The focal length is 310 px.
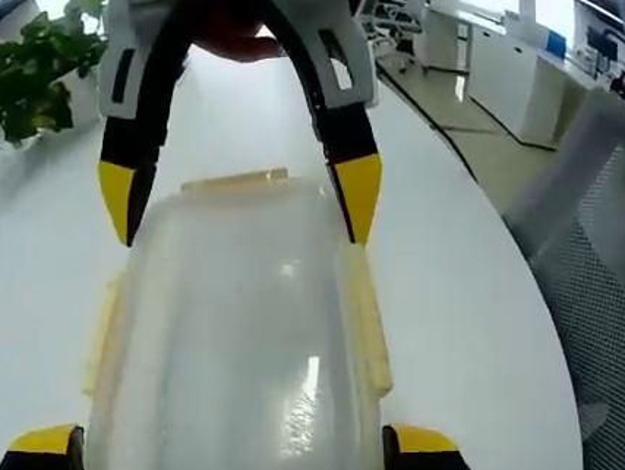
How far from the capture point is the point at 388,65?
10.350ft

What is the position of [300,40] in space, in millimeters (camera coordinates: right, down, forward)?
(0, -81, 110)

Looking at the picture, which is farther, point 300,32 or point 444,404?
point 444,404

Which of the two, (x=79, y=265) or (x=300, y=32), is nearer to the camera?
(x=300, y=32)

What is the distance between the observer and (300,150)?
325 millimetres

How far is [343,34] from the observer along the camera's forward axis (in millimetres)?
109

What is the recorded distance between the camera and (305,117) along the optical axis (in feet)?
1.243

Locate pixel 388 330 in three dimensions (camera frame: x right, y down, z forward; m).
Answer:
(0.050, 0.058, 0.186)

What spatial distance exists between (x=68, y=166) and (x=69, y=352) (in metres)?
0.353

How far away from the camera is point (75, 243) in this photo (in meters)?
0.249

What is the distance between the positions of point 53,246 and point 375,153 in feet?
1.068

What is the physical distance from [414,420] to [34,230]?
440mm

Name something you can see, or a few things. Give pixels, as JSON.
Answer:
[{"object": "yellow latches", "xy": [372, 324]}]

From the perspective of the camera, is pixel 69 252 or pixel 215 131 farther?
pixel 215 131

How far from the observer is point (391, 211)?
0.257m

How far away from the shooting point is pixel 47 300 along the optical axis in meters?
0.201

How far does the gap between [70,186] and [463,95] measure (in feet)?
10.961

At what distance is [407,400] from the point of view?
154mm
